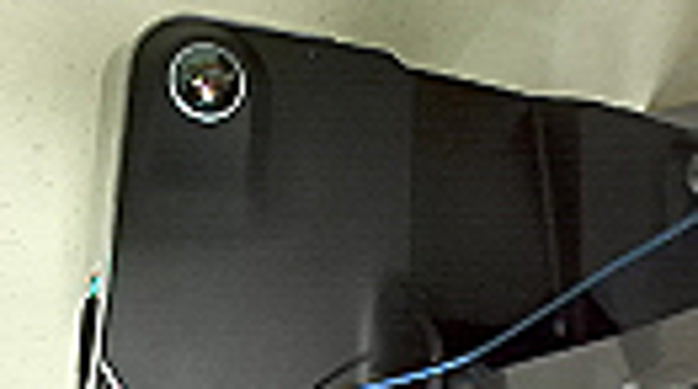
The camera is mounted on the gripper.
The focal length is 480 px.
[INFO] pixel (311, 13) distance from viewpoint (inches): 27.2
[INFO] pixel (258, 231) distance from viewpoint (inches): 14.0
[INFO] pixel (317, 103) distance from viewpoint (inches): 15.0
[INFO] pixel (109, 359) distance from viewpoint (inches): 12.2
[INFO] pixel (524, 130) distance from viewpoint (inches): 20.9
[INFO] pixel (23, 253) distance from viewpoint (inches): 21.8
